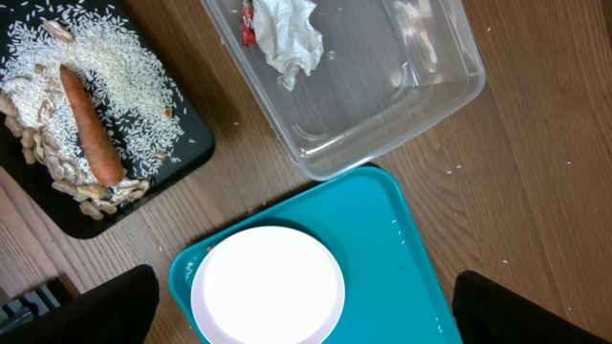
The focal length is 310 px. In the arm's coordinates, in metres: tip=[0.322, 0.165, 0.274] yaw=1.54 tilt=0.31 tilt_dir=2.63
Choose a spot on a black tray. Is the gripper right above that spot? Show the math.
Black tray: at (77, 225)
Going straight down, the gripper lands at: (271, 160)
Gap right in the picture ≈ -0.212 m
Gap up in the picture ≈ -0.068 m
Picture right, in the arm's axes = (cos(yaw), sin(yaw)) = (cos(1.54), sin(1.54)) = (0.031, 1.000)
Picture up, in the arm's axes = (-sin(yaw), cos(yaw)) = (-1.000, 0.031)
Move = gap right × picture right + gap up × picture up = -0.212 × (0.031, 1.000) + (-0.068) × (-1.000, 0.031) = (0.061, -0.214) m
Target = tip + move = (0.322, 0.165) + (0.061, -0.214) = (0.383, -0.049) m
Distance to move = √(0.061² + (-0.214)²) = 0.223 m
Lined up (within 0.02 m)? 0.223 ≥ 0.02, so no
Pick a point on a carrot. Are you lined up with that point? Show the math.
Carrot: at (100, 153)
Going straight down, the gripper lands at: (271, 160)
Gap right in the picture ≈ -0.173 m
Gap up in the picture ≈ 0.013 m
Picture right, in the arm's axes = (cos(yaw), sin(yaw)) = (cos(1.54), sin(1.54)) = (0.031, 1.000)
Picture up, in the arm's axes = (-sin(yaw), cos(yaw)) = (-1.000, 0.031)
Move = gap right × picture right + gap up × picture up = -0.173 × (0.031, 1.000) + 0.013 × (-1.000, 0.031) = (-0.018, -0.173) m
Target = tip + move = (0.322, 0.165) + (-0.018, -0.173) = (0.304, -0.008) m
Distance to move = √((-0.018)² + (-0.173)²) = 0.174 m
Lined up (within 0.02 m)? 0.174 ≥ 0.02, so no
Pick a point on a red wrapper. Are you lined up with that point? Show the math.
Red wrapper: at (250, 41)
Going straight down, the gripper lands at: (271, 160)
Gap right in the picture ≈ -0.023 m
Gap up in the picture ≈ 0.127 m
Picture right, in the arm's axes = (cos(yaw), sin(yaw)) = (cos(1.54), sin(1.54)) = (0.031, 1.000)
Picture up, in the arm's axes = (-sin(yaw), cos(yaw)) = (-1.000, 0.031)
Move = gap right × picture right + gap up × picture up = -0.023 × (0.031, 1.000) + 0.127 × (-1.000, 0.031) = (-0.128, -0.019) m
Target = tip + move = (0.322, 0.165) + (-0.128, -0.019) = (0.194, 0.146) m
Distance to move = √((-0.128)² + (-0.019)²) = 0.129 m
Lined up (within 0.02 m)? 0.129 ≥ 0.02, so no
